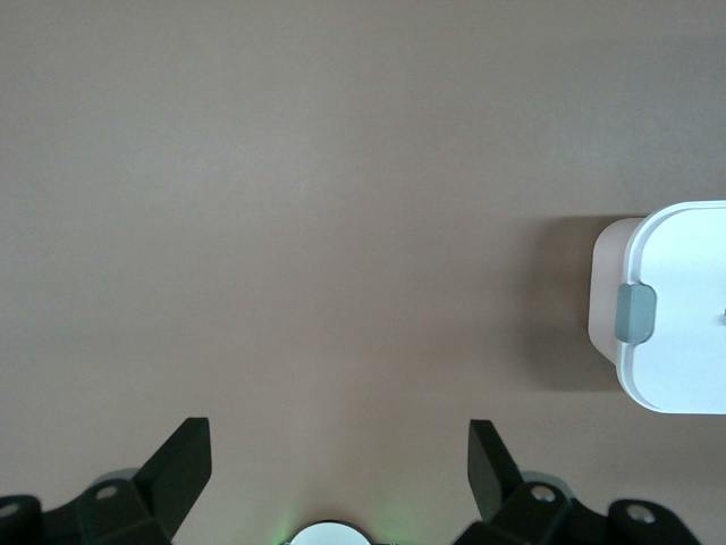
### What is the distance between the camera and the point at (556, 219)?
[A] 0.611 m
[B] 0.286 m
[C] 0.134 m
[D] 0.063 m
A

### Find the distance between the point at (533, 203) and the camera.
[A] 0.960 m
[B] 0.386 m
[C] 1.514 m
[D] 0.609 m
D

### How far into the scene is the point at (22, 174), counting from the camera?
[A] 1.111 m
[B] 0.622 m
B

